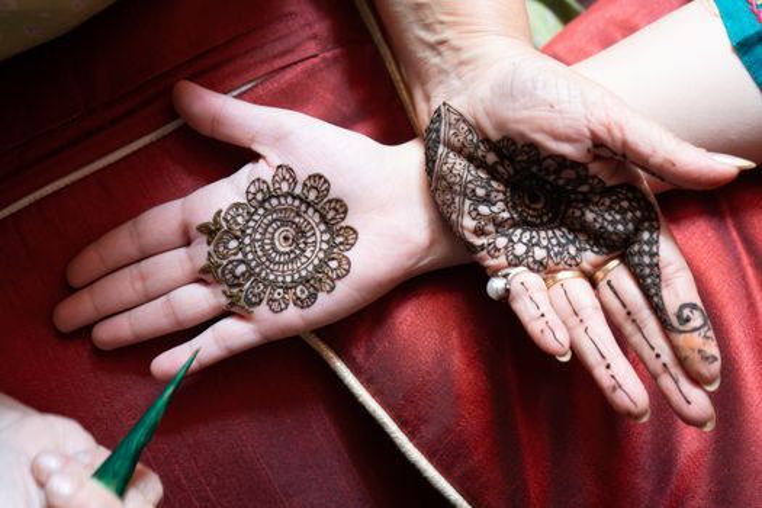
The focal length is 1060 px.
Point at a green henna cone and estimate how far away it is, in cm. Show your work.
Position in the image: (137, 439)
Opposite edges: (106, 486), (196, 350)
Apparent size = √((196 − 106)² + (486 − 350)²) = 163 px
Real size ≈ 7.2 cm
Depth = focal length × real size / apparent size = 1060 × 7.2 / 163 = 46.8 cm
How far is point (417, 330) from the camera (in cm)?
56.4
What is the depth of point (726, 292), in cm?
57.3
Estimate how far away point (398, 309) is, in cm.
56.9
